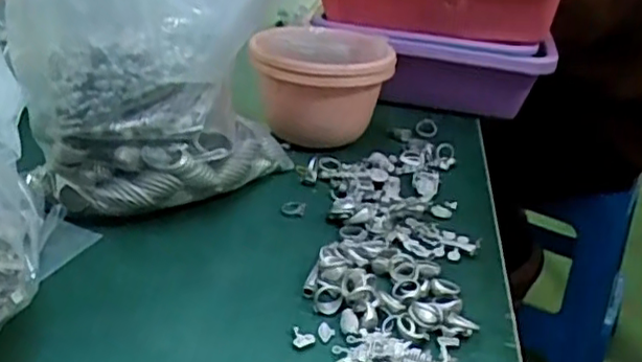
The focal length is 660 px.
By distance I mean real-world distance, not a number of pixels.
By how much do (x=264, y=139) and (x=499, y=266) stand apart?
239mm

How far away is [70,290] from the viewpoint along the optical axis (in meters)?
0.470

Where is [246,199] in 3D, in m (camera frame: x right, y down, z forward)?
(-0.067, 0.016, 0.592)

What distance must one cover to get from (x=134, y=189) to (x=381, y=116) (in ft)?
1.142

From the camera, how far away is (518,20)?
680 mm

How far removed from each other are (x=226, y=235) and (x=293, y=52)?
18.1 centimetres

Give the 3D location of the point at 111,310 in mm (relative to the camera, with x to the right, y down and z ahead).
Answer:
(-144, 89, 454)

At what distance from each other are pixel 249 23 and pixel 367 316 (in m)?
0.265

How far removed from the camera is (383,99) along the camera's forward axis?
30.30 inches

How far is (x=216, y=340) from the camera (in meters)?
0.437

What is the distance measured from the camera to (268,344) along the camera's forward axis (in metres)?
0.442

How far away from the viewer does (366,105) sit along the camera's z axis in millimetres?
651

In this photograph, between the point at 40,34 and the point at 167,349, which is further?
the point at 40,34

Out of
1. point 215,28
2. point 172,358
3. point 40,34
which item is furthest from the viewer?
point 215,28

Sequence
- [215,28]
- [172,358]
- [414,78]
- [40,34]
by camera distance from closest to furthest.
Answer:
1. [172,358]
2. [40,34]
3. [215,28]
4. [414,78]

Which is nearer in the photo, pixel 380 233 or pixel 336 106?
pixel 380 233

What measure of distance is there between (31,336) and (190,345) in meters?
0.101

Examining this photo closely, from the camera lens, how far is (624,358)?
1.289m

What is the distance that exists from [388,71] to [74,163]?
0.984 feet

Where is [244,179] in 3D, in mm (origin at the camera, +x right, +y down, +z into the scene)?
(-69, -1, 588)

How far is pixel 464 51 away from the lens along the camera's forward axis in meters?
0.684

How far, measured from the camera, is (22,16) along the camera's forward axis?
473 millimetres

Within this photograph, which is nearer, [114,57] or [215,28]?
[114,57]
